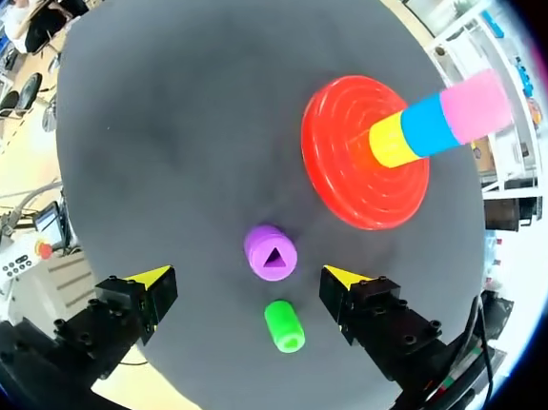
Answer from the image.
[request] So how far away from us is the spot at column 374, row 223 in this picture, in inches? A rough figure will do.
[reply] Estimated at 7 inches.
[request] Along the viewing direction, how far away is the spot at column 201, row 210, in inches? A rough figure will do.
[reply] About 7 inches from the camera.
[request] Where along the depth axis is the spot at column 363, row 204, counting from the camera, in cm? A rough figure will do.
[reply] Roughly 17 centimeters.
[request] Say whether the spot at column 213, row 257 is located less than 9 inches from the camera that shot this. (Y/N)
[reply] Y
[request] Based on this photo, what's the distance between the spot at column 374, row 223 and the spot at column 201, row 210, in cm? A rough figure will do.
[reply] Straight line: 16 centimeters.
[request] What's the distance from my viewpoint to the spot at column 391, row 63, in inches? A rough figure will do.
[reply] 8 inches, roughly.
